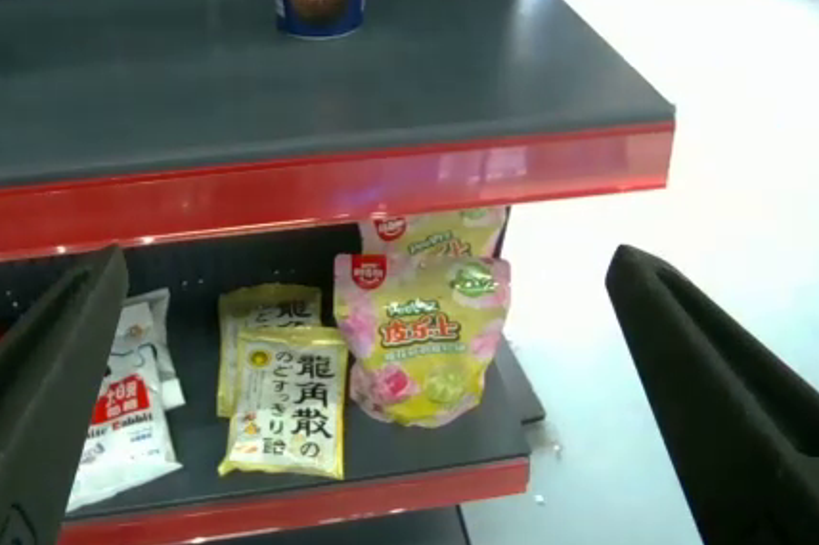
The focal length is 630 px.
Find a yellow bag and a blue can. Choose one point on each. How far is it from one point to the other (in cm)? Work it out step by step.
Yellow bag: pixel (286, 425), depth ≈ 68.9 cm
Blue can: pixel (332, 18), depth ≈ 43.9 cm
Gap across the image ≈ 34.1 cm
Depth gap = 68.9 - 43.9 = 25.0 cm
Total distance = sqrt(gap across the image^2 + depth gap^2) = sqrt(34.1^2 + 25.0^2) = 42.3 cm
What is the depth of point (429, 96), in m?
0.381
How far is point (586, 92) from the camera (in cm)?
38.2
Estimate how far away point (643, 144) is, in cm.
36.7
